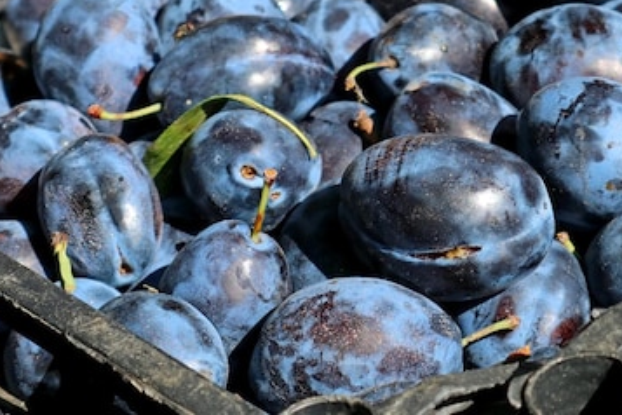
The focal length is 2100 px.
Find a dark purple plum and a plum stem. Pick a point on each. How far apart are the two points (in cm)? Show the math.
Dark purple plum: at (351, 342), depth ≈ 42.2 cm
Plum stem: at (124, 114), depth ≈ 49.2 cm
Difference across the image ≈ 7.3 cm
Depth difference = 49.2 - 42.2 = 7.0 cm
Total distance = √(difference across the image² + depth difference²) = √(7.3² + 7.0²) = 10.1 cm
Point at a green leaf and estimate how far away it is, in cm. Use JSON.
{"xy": [192, 124], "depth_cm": 48.0}
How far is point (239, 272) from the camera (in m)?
0.447
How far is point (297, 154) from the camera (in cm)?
47.1
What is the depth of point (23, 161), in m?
0.481
